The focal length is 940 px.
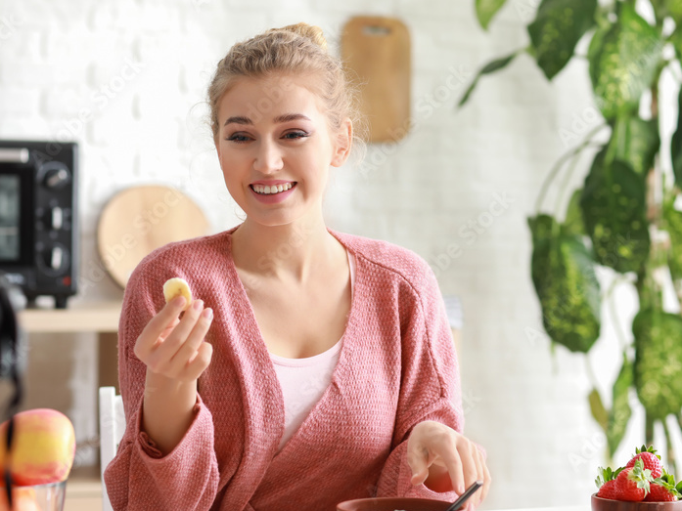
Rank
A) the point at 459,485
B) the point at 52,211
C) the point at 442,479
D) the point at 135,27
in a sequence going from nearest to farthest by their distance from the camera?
the point at 459,485 → the point at 442,479 → the point at 52,211 → the point at 135,27

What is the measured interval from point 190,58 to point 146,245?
0.63 metres

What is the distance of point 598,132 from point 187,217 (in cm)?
140

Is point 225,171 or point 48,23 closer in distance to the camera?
point 225,171

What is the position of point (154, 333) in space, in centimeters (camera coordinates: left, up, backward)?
(21, -9, -107)

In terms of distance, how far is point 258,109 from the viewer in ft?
4.64

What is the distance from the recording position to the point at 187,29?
10.1ft

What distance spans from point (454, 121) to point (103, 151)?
3.88 feet

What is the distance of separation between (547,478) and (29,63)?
7.19 ft

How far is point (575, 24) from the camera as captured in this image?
107 inches

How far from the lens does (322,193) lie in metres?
1.51

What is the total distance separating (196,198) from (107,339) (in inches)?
22.5

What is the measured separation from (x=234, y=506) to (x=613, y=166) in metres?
1.71

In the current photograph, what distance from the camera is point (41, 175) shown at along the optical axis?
2.56 metres

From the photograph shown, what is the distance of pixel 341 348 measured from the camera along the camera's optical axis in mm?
1431

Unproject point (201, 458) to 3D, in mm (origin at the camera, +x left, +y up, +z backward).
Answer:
(184, -268, -1236)

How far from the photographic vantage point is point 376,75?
3.20m

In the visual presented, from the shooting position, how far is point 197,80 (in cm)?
308

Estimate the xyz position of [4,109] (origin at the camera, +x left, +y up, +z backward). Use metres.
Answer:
(1.04, 0.45, -2.92)

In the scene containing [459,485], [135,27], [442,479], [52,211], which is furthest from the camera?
[135,27]

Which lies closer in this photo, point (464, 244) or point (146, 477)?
point (146, 477)

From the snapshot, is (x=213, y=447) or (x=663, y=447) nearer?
(x=213, y=447)

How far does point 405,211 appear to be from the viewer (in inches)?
128
